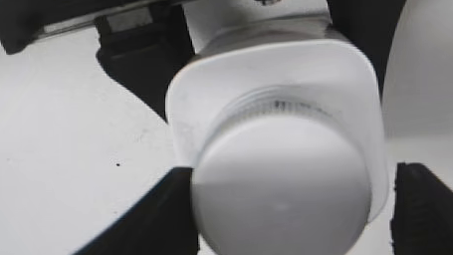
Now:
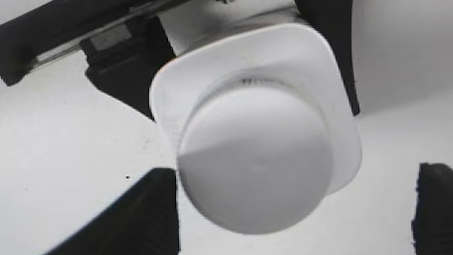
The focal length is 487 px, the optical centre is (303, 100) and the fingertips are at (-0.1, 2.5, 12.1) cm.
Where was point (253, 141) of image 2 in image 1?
[280, 178]
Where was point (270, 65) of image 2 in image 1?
[307, 84]
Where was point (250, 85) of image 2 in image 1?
[284, 109]
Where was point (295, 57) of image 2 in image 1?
[336, 79]
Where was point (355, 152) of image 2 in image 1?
[384, 192]
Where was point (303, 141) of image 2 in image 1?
[335, 181]
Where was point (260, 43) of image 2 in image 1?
[299, 57]
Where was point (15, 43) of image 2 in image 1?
[23, 8]
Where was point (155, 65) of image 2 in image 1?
[176, 60]
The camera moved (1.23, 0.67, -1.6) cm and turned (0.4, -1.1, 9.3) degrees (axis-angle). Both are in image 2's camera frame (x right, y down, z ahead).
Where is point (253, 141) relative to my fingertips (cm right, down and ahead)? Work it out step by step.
Same point in image 1: (280, 178)
Lens distortion: small
With the camera's turn undone = (280, 178) rotated by (-0.4, 1.1, -9.3) degrees = (302, 183)
Parallax in x = 302 − 253 = 49 px
Pixels from centre = 302 − 303 = -1 px
Depth = (focal length × move right − pixels from centre × move ahead) ÷ parallax = (487 × 1.23 − (-1) × (-1.6)) ÷ 49 = (599.01 − 1.6) ÷ 49 = 597.41 ÷ 49 = 12.2 cm
Right of the camera = (x − centre x) × depth ÷ focal length = (253 − 303) × 12.2 ÷ 487 = -1.3 cm
Down from the camera = (y − centre y) × depth ÷ focal length = (141 − 100) × 12.2 ÷ 487 = 1.0 cm
Offset = (right, down, depth) − fingertips = (-1.3, 1.0, 12.2) − (-0.1, 2.5, 12.1) = (-1.2, -1.5, 0.1) cm
Would the fingertips close on that exact spot? maybe
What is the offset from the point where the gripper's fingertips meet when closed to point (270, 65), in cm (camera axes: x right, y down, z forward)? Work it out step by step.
Same point in image 1: (307, 84)
Lens distortion: small
With the camera's turn undone = (307, 84) rotated by (-0.4, 1.1, -9.3) degrees = (314, 86)
Parallax in x = 314 − 270 = 44 px
Pixels from centre = 314 − 303 = 11 px
Depth = (focal length × move right − pixels from centre × move ahead) ÷ parallax = (487 × 1.23 − 11 × (-1.6)) ÷ 44 = (599.01 − (-17.6)) ÷ 44 = 616.61 ÷ 44 = 14.0 cm
Right of the camera = (x − centre x) × depth ÷ focal length = (270 − 303) × 14.0 ÷ 487 = -0.9 cm
Down from the camera = (y − centre y) × depth ÷ focal length = (65 − 100) × 14.0 ÷ 487 = -1.0 cm
Offset = (right, down, depth) − fingertips = (-0.9, -1.0, 14.0) − (-0.1, 2.5, 12.1) = (-0.8, -3.5, 1.9) cm
Would the fingertips close on that exact spot? no
